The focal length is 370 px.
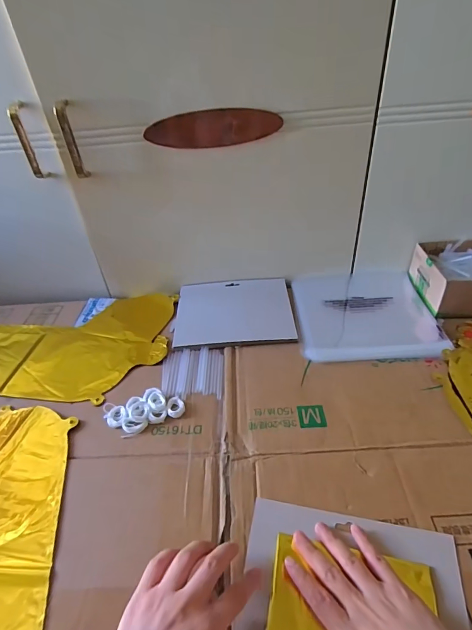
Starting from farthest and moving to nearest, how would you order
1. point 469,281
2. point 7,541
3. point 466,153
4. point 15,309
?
point 15,309, point 466,153, point 469,281, point 7,541

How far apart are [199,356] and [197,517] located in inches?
9.05

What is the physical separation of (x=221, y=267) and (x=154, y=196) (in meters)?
0.18

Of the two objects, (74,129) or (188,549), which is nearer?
(188,549)

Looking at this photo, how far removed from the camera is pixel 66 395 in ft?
1.73

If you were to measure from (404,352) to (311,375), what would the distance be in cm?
14.5

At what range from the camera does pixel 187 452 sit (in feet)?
1.47

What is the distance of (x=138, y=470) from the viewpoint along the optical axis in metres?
0.43

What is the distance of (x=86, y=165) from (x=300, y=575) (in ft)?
1.94

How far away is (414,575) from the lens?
0.34 meters

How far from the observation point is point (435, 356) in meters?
0.54

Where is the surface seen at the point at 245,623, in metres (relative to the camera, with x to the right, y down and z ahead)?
(0.008, 0.265, 0.322)

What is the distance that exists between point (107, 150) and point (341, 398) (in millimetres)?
505

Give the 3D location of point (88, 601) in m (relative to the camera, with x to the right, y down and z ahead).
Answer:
(-0.135, 0.261, 0.341)

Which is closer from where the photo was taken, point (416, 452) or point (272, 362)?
point (416, 452)

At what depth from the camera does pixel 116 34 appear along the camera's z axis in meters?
0.57

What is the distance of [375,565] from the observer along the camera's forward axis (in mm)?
339

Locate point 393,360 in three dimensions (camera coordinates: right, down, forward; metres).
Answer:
(0.228, 0.066, 0.541)

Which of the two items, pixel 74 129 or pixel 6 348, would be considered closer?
pixel 74 129

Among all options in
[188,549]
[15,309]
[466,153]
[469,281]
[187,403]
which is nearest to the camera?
[188,549]

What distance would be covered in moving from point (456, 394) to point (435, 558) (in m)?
0.21

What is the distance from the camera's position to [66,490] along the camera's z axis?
16.48 inches

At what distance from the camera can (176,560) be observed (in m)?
0.32
